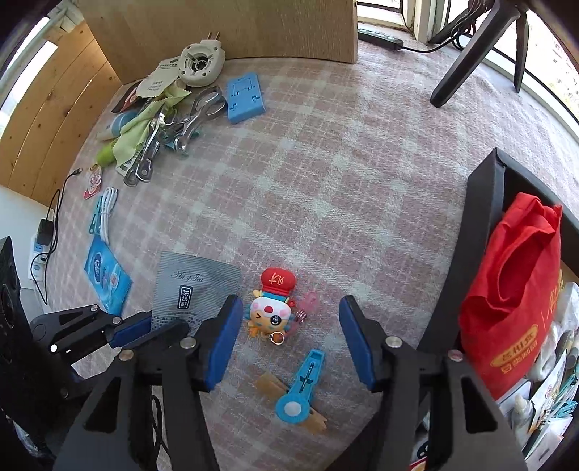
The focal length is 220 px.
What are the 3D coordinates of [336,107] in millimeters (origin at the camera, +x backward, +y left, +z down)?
(-170, -40, -119)

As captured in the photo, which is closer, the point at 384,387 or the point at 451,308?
the point at 384,387

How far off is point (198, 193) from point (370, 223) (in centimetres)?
14.6

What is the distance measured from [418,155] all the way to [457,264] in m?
0.088

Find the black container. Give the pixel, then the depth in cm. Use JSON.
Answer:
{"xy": [481, 217], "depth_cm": 9.5}

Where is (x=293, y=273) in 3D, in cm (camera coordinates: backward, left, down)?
(-15.1, -0.2, 2.2)

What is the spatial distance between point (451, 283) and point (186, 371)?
0.149m

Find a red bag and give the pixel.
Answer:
(514, 272)

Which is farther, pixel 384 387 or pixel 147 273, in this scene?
pixel 147 273

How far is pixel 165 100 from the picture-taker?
0.631ft

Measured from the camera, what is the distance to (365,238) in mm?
145

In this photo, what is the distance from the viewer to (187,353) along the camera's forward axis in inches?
2.68

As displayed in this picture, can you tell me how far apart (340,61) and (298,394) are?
300mm

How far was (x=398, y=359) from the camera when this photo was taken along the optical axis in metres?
0.064

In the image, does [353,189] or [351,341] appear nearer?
[351,341]

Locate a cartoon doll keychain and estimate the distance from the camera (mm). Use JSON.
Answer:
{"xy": [271, 308], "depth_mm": 131}

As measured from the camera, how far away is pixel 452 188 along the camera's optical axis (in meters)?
0.134

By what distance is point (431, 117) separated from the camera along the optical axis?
0.147 metres

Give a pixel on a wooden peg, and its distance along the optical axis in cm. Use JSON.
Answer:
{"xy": [269, 385], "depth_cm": 12.6}

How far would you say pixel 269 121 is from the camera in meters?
0.182

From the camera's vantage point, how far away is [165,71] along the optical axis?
0.204m
